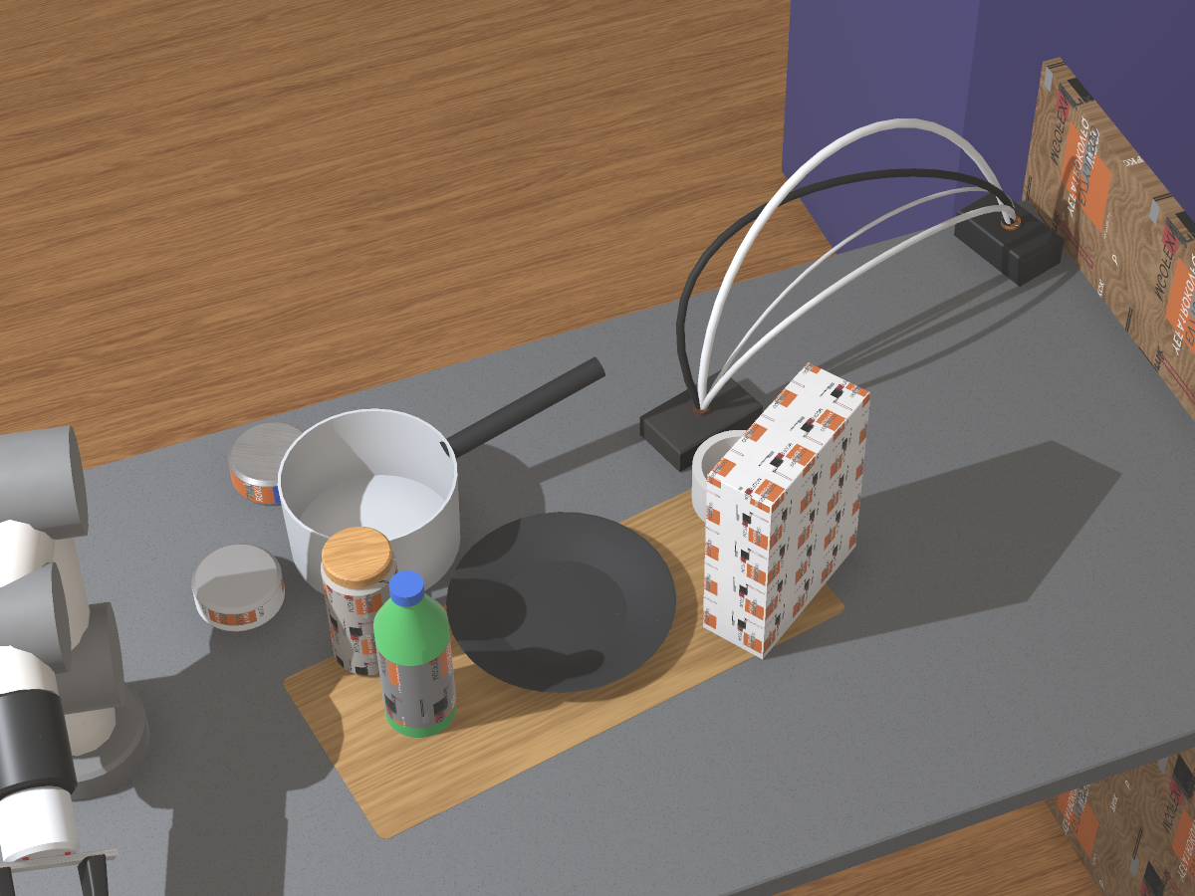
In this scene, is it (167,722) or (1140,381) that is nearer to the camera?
(167,722)

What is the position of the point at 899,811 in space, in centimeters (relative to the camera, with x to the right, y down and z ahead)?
(26.7, 32.2, 216.6)

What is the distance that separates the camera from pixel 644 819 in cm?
216.5

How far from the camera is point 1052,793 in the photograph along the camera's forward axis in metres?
2.202

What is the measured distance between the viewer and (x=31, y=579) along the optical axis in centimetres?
198.6

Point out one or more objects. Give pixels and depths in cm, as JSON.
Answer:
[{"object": "plate", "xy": [561, 602], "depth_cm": 232.3}, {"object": "pot", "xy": [393, 479], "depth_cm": 243.0}]

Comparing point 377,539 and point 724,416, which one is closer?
point 377,539

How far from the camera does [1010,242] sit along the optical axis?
2593 millimetres

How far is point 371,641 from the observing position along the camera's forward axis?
2.230 metres

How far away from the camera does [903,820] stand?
7.086 feet

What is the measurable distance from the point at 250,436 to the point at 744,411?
49.2 cm

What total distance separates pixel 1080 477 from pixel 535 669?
1.922 feet

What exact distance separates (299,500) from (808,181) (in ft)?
5.486

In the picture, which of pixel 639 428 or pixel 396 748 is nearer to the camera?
pixel 396 748

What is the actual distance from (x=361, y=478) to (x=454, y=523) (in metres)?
0.146

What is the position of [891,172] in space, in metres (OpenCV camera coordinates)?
(0.290, -0.272, 2.418)

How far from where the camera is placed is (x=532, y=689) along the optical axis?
2233mm

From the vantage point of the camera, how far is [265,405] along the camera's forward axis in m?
3.644
